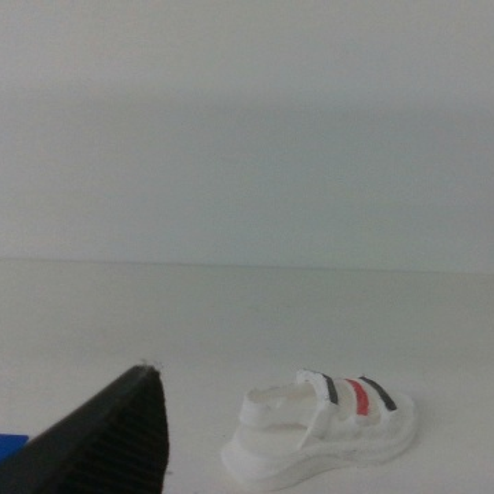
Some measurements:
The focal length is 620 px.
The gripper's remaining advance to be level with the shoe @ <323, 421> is 23.0 centimeters.
